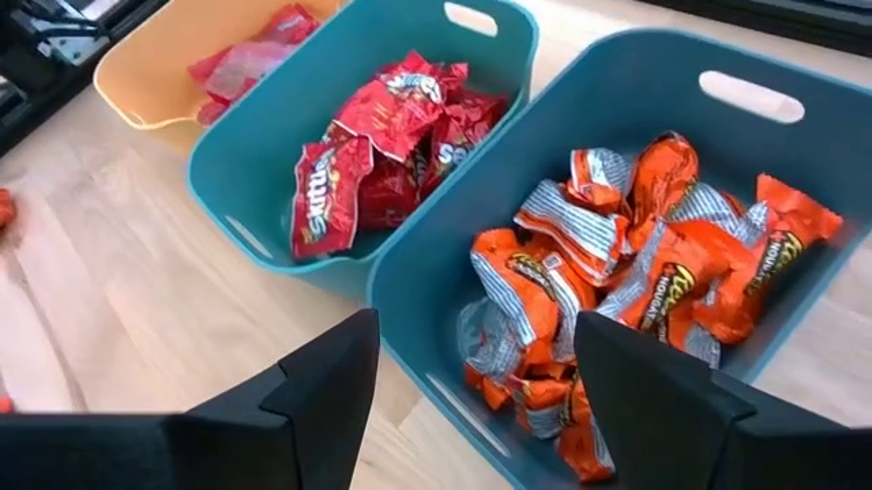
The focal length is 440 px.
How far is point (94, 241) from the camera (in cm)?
38.6
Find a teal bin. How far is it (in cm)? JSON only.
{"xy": [250, 147], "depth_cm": 29.7}
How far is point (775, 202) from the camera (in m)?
0.20
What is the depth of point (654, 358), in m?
0.08
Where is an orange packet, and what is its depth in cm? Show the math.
Position in the image: (668, 165)
Endpoints: (637, 175), (674, 206)
Span in pixels = sqrt((674 - 637)^2 + (206 - 175)^2) = 48 px
Actual span ≈ 2.3 cm
Distance = focal length * actual span / span in pixels = 440 * 2.3 / 48 = 21.1 cm
